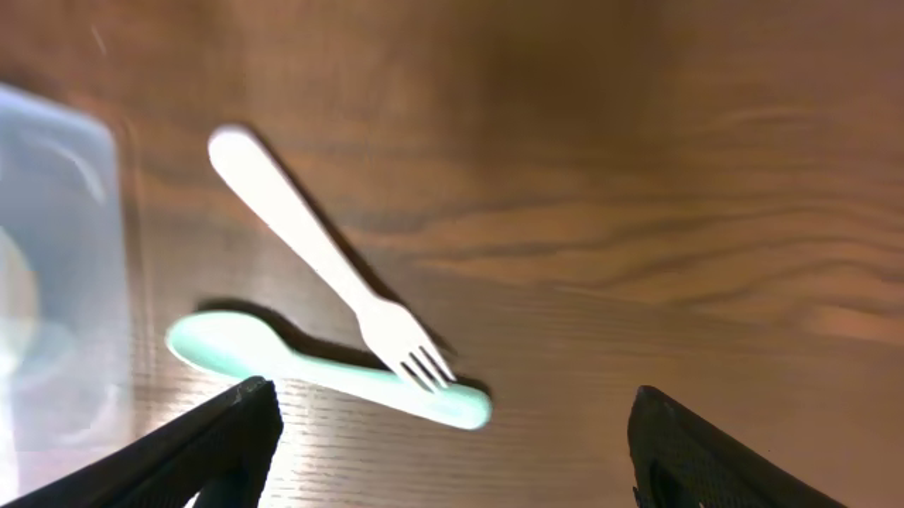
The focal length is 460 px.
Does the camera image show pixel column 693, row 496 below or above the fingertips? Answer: below
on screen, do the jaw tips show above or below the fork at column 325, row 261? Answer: below
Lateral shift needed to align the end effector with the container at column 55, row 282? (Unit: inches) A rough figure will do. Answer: left: 7 in
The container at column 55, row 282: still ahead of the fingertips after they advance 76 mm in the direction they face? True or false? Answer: true
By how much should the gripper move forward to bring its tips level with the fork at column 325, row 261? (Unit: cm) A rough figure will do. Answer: 13 cm
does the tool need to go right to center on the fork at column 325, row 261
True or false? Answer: false
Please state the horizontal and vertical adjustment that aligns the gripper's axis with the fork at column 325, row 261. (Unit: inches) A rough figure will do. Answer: left: 2 in; down: 1 in
